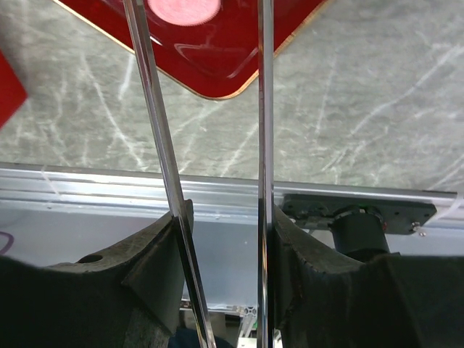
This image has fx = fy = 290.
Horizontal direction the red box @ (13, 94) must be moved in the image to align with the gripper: right.
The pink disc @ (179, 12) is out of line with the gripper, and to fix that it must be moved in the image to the right.
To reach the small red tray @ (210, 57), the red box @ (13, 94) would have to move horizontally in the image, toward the right.
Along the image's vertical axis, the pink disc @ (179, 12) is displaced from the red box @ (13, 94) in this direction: up.
